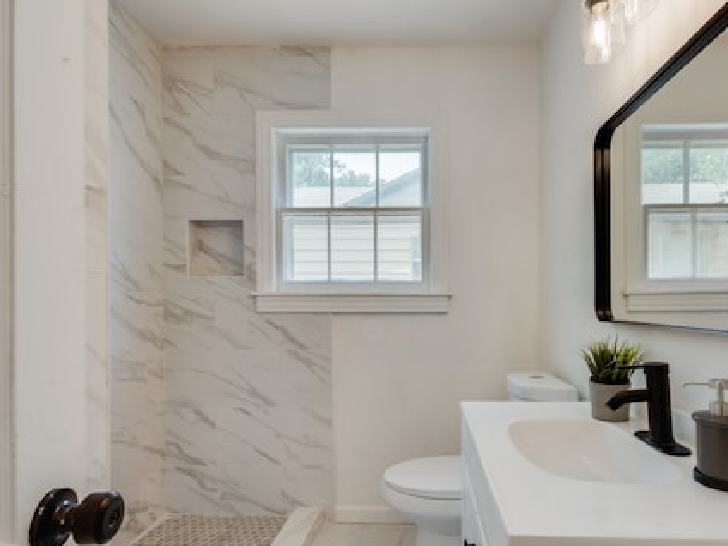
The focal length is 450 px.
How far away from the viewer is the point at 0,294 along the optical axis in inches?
17.2

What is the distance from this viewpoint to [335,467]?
2.19m

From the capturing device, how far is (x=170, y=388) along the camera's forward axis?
2.35 m

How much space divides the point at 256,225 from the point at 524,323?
4.57ft

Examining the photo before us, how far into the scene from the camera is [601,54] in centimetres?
118

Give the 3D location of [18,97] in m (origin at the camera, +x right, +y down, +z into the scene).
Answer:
(-0.30, -0.15, 0.47)

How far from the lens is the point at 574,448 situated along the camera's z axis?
1.05 meters

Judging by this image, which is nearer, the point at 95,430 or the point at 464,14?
the point at 95,430

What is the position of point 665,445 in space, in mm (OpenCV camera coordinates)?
(626, 358, 846)

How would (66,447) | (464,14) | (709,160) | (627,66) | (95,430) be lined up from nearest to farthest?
(66,447)
(95,430)
(709,160)
(627,66)
(464,14)

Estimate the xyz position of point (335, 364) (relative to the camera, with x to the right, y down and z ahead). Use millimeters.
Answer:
(-122, 456, 2238)

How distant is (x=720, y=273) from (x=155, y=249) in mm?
2266

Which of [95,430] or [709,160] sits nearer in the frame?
[95,430]

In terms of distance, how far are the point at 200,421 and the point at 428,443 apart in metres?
1.12

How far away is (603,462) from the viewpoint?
3.27 ft

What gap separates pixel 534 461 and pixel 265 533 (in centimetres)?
152

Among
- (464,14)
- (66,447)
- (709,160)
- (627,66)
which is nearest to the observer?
(66,447)

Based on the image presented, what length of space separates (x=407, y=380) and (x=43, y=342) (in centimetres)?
184

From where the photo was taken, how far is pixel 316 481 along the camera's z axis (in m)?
2.20

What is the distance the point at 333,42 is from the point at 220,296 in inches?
52.8

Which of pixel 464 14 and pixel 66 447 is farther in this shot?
pixel 464 14

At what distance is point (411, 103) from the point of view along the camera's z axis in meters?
2.26

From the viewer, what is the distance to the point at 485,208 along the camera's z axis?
2181mm
